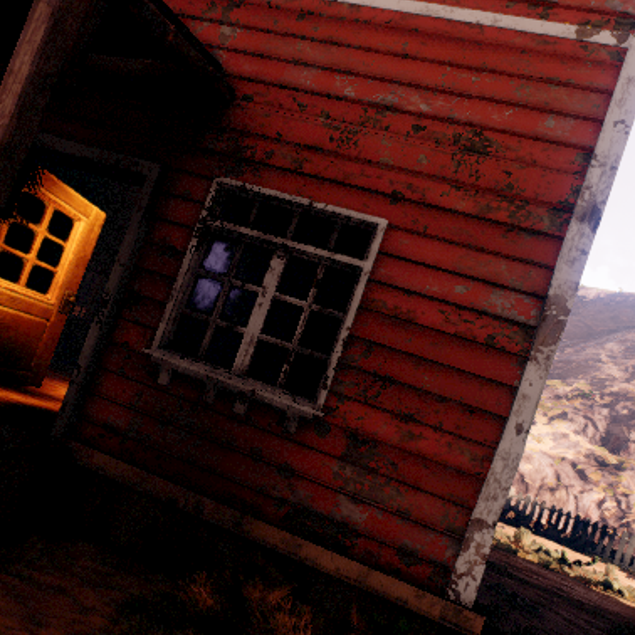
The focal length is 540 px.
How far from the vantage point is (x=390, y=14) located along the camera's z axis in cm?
439

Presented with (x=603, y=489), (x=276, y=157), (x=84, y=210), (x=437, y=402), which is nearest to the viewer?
(x=437, y=402)

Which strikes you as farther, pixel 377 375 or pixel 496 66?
pixel 496 66

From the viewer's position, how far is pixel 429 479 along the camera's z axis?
142 inches

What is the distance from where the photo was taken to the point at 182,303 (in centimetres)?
421

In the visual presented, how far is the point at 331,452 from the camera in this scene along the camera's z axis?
3.74 meters

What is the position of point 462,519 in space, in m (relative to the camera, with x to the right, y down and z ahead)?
(0.96, 1.36, 3.53)

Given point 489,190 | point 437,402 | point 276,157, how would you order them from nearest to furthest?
1. point 437,402
2. point 489,190
3. point 276,157

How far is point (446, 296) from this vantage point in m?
3.86

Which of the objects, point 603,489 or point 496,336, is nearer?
point 496,336

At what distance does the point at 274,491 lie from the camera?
12.3ft

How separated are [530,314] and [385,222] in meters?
1.19

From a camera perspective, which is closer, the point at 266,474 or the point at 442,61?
the point at 266,474

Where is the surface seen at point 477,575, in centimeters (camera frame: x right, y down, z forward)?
(103, 168, 342)

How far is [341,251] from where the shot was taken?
13.9 feet

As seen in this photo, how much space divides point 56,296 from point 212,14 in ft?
10.7

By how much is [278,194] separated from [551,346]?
88.1 inches

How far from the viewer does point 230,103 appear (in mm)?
4451

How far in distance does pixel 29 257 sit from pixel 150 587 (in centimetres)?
353

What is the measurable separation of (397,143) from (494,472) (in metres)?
2.45

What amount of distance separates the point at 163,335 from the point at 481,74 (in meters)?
3.05

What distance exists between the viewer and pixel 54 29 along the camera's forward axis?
2.58 meters

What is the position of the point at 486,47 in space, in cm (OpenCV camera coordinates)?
(122, -195, 422)
